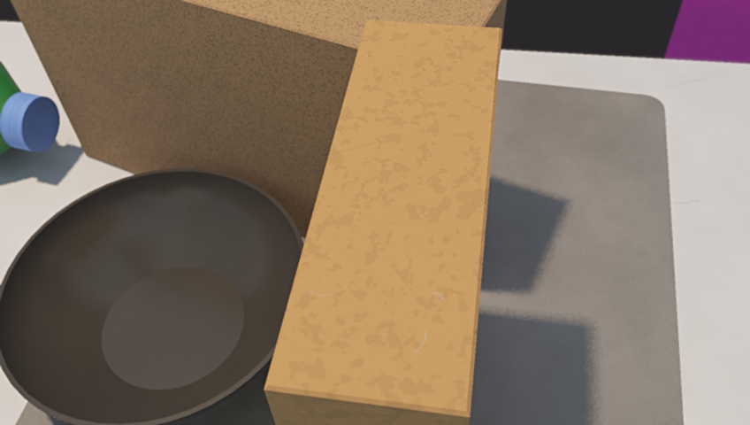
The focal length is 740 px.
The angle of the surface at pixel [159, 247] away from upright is 54 degrees.
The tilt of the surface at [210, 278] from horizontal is 0 degrees.
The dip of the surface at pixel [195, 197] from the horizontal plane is 56 degrees.
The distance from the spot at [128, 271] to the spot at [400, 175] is 219 millimeters.
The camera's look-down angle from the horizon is 50 degrees.
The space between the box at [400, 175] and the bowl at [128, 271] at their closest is 28 millimeters.
